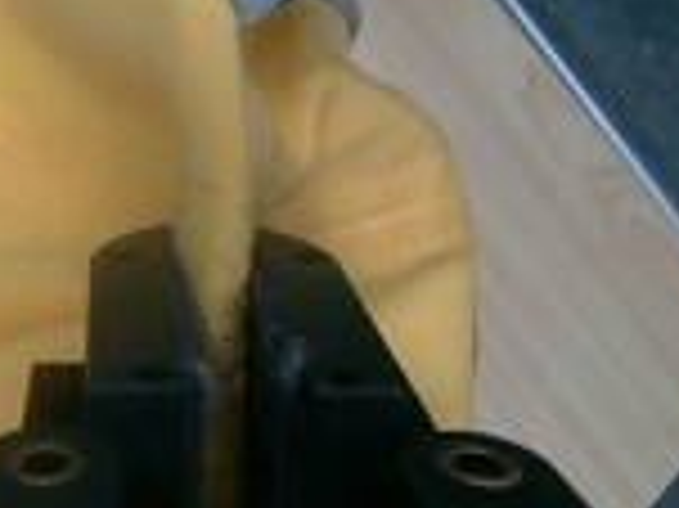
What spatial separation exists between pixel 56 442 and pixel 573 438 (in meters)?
0.39

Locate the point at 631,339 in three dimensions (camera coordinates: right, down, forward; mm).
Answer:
(123, 38, 467)

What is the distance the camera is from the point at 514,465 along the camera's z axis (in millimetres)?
76

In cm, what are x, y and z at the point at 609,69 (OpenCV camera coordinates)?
(35.1, -25.0, 145.2)

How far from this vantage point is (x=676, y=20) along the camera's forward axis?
1.54 metres

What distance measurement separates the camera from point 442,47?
46.2cm

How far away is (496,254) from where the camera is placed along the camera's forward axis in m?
0.44

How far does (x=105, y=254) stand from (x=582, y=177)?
0.40 meters

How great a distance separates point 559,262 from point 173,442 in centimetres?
39.7

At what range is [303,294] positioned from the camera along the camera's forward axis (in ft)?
0.32

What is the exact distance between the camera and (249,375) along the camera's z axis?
95 millimetres

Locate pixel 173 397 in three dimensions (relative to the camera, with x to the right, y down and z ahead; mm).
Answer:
(-13, 11, 77)

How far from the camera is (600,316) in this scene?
18.19 inches

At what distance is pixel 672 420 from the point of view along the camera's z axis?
465 millimetres

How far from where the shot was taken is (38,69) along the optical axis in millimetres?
149

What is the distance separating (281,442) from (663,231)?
439mm

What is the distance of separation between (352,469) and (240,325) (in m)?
0.03

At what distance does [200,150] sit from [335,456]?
0.147ft
